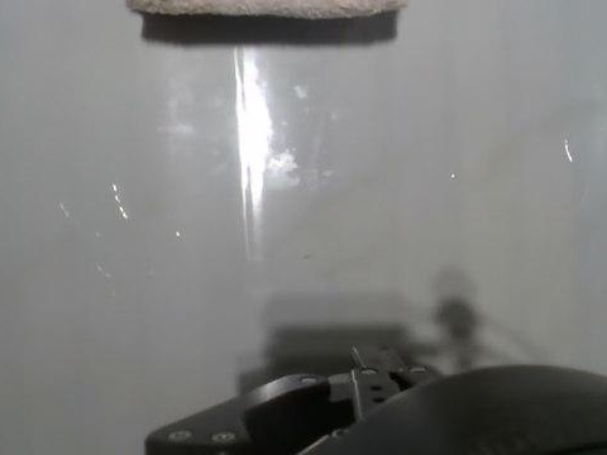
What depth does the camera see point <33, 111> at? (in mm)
397mm.
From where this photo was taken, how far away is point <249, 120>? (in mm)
409mm.
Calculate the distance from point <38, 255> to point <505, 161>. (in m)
0.342m.
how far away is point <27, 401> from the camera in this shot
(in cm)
39.9cm.
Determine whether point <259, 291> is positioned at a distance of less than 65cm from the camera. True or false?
True.
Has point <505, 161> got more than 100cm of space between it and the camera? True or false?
False.
